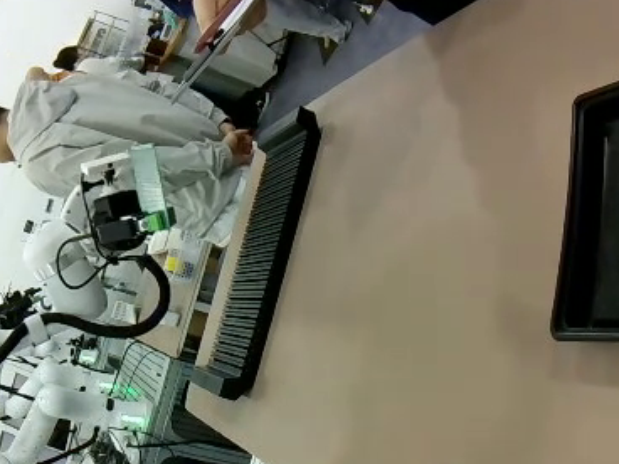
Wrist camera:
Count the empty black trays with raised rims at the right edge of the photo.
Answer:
One tray
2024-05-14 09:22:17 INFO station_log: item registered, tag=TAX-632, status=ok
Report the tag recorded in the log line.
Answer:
The tag recorded in the log line is TAX-632.
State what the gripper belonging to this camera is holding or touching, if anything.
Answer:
No gripper fingers are visible at the edge of the view, and nothing can be seen being held.
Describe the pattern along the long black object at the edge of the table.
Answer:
Rows of thin parallel slots
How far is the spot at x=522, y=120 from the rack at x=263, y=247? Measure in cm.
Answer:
Roughly 54.0 centimetres
